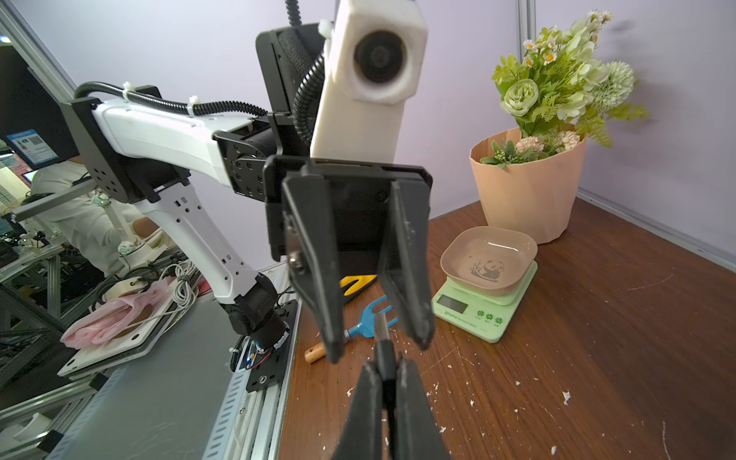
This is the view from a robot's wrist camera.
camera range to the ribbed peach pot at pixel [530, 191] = 45 centimeters.
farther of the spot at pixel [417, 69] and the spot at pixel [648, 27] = The spot at pixel [648, 27].
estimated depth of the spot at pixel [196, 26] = 53 centimeters.
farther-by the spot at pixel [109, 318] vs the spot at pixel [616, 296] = 28 centimeters.
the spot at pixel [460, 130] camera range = 71 centimeters.
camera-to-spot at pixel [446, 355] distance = 41 centimeters.
